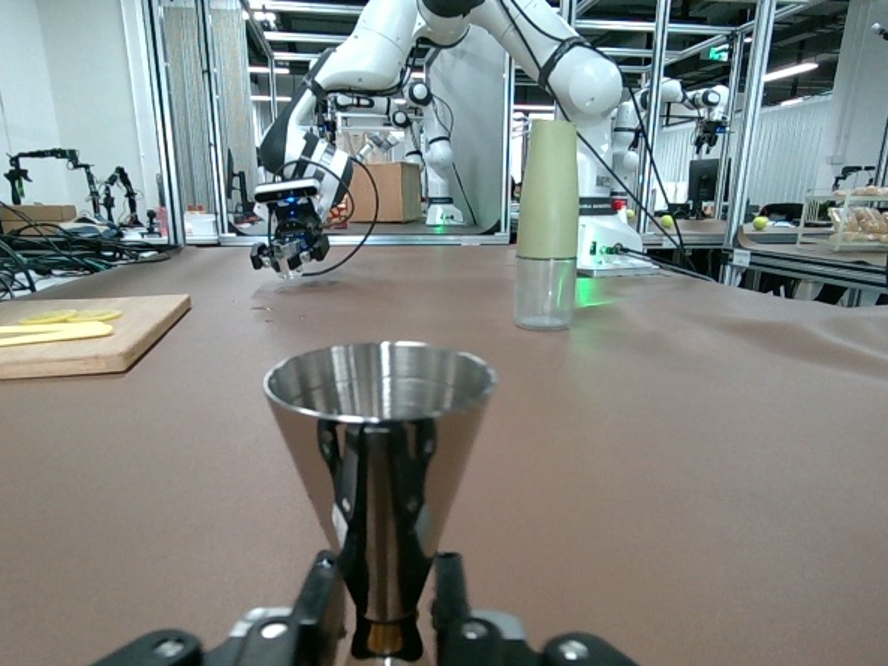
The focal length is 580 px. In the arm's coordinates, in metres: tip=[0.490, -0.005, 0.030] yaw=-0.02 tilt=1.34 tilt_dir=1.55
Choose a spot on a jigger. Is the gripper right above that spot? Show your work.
Jigger: at (378, 419)
Going straight down, the gripper lands at: (388, 584)
Offset right in the picture ≈ 0.004 m
Offset up in the picture ≈ -0.041 m (measured in the arm's xy plane; from this camera angle, the point appears above the landing spot)
Picture right, in the arm's axes = (cos(yaw), sin(yaw)) = (cos(-0.02), sin(-0.02)) = (1.000, -0.020)
Picture up, in the arm's axes = (-sin(yaw), cos(yaw)) = (0.020, 1.000)
Move = offset right × picture right + offset up × picture up = 0.004 × (1.000, -0.020) + (-0.041) × (0.020, 1.000) = (0.003, -0.041) m
New position = tip + move = (0.490, -0.005) + (0.003, -0.041) = (0.493, -0.046) m
Distance to move = √(0.003² + (-0.041)²) = 0.041 m
Lined up (within 0.02 m)? 0.041 ≥ 0.02, so no
